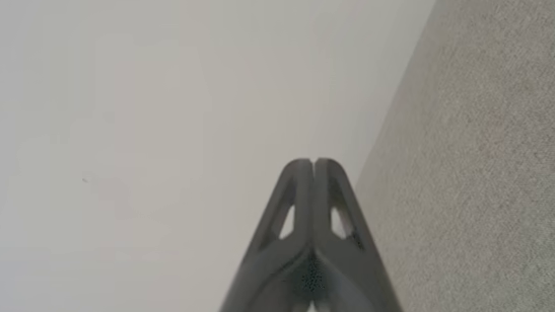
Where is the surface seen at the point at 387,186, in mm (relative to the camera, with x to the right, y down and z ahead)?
(86, 23, 388)

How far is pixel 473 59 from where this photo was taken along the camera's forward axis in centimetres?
28.8

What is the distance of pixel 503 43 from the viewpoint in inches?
10.03

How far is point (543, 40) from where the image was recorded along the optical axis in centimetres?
22.1

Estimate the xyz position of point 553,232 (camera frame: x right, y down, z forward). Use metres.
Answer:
(0.109, 0.030, 0.192)

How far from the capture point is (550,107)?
0.206 m

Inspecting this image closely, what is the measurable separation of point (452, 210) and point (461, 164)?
2.6 cm

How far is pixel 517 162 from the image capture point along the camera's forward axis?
0.222 metres

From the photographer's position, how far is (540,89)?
0.708 ft

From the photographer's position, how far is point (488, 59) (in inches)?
10.53

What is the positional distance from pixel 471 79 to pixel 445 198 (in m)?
0.072

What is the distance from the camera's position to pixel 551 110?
8.10 inches

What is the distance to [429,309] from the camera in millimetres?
282

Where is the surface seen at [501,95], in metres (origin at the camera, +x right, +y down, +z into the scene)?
(0.115, -0.031, 0.247)
